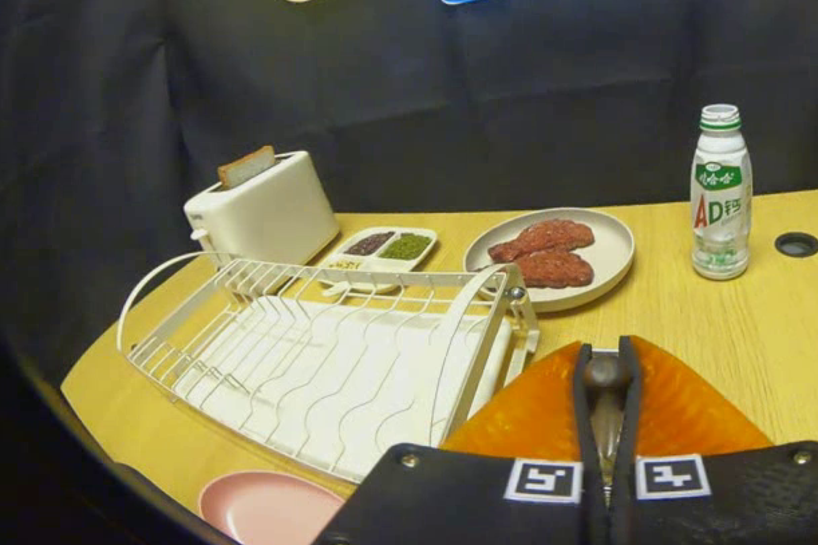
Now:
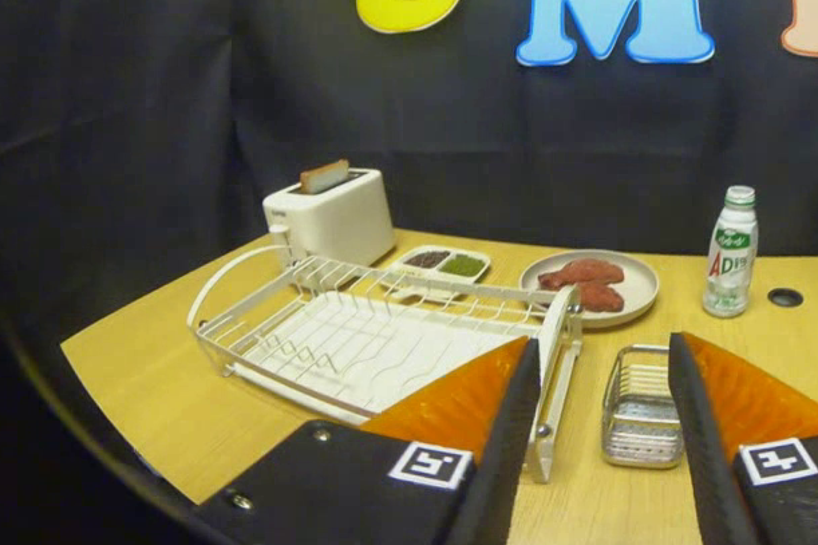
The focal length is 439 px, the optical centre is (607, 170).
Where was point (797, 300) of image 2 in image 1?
[811, 246]
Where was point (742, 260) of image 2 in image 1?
[734, 202]
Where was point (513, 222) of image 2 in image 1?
[466, 188]
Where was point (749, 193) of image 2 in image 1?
[730, 112]
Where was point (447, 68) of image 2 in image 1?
[368, 25]
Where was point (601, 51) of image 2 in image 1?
out of view
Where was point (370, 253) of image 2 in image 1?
[307, 246]
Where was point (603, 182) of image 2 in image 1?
[558, 128]
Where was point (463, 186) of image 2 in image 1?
[405, 155]
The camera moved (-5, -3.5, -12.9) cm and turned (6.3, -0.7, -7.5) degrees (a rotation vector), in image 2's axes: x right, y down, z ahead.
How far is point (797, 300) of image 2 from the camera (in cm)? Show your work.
Same point in image 1: (811, 246)
Lens distortion: too large to triangulate
Estimated depth ≈ 56.3 cm
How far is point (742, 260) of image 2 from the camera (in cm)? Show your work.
Same point in image 1: (734, 202)
Lens distortion: too large to triangulate
Estimated depth ≈ 50.9 cm
